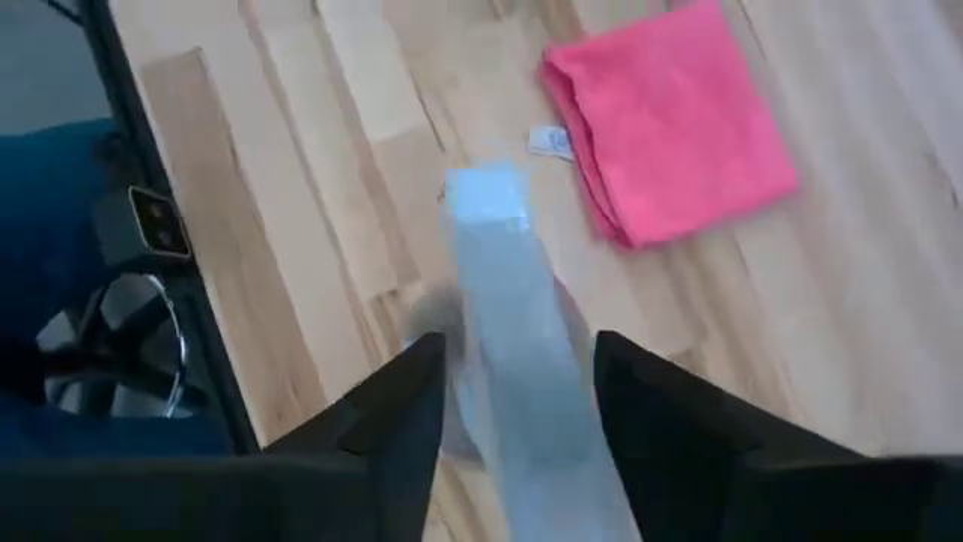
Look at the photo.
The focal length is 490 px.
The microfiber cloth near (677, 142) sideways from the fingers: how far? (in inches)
right 4.8 inches
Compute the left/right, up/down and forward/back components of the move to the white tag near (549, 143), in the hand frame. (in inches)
right 1.6 inches, up 0.8 inches, forward 10.5 inches
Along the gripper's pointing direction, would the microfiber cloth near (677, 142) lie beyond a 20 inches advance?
no
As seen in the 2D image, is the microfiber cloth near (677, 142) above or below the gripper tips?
above
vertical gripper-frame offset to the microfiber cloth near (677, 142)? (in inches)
up 0.9 inches
